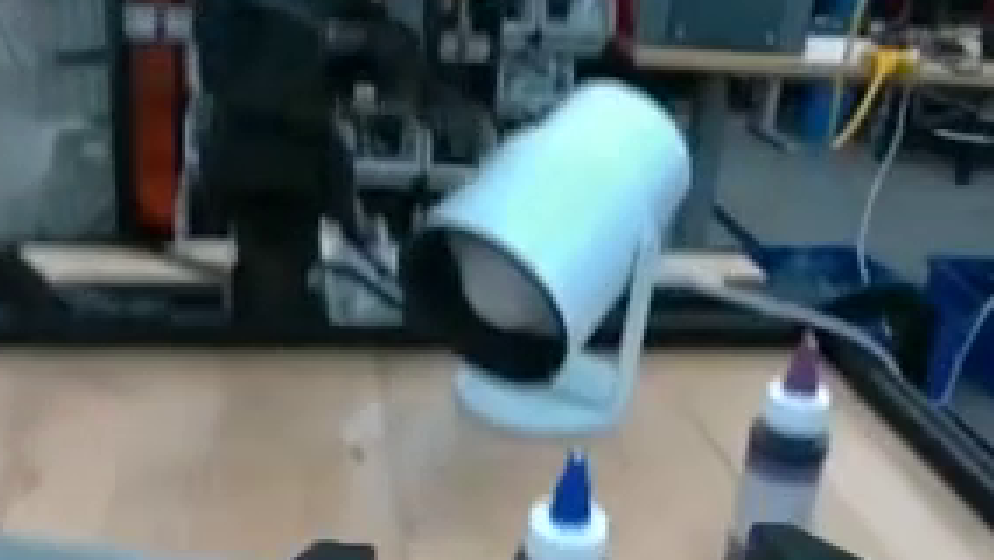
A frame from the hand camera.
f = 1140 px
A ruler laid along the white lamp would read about 0.181 metres.
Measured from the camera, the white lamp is 0.525 metres away.
